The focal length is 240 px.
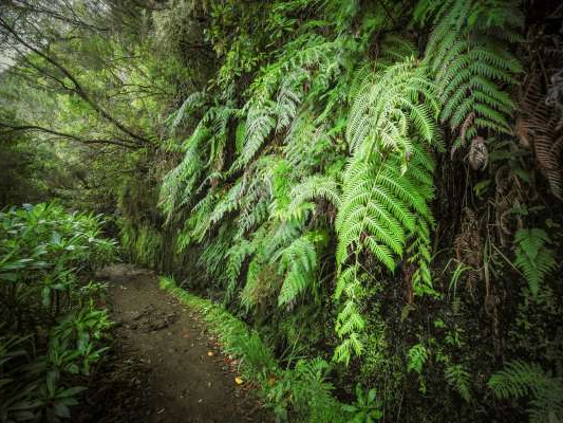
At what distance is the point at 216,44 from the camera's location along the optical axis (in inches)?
118

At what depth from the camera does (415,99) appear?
3.81 ft

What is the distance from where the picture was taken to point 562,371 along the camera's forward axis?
1.06 meters

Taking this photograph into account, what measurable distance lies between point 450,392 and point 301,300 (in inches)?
50.0

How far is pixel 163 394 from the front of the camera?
2331 millimetres

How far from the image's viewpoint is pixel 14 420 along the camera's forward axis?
137 cm

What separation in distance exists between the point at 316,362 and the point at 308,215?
132 centimetres

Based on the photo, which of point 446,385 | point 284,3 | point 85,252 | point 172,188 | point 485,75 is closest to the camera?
point 485,75

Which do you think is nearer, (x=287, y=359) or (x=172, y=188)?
(x=287, y=359)

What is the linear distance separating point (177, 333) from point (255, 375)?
147cm

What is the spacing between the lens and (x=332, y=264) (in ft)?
6.91

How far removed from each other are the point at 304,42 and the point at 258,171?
131cm

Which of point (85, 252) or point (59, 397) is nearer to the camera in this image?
point (59, 397)

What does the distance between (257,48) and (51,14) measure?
514 centimetres

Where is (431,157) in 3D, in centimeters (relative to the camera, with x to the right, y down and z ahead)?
(82, -30, 128)

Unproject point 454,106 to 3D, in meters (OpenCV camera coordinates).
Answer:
(0.79, -0.48, 1.06)

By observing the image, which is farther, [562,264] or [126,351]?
[126,351]

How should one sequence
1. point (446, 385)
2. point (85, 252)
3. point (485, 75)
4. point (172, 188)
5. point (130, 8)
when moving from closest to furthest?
1. point (485, 75)
2. point (446, 385)
3. point (85, 252)
4. point (172, 188)
5. point (130, 8)

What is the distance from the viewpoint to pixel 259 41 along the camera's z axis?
266 centimetres

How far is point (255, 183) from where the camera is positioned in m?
2.54

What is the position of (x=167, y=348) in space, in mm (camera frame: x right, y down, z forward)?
(-1427, 1723, 3023)

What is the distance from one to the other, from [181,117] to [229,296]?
2607mm

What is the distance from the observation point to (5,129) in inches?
236
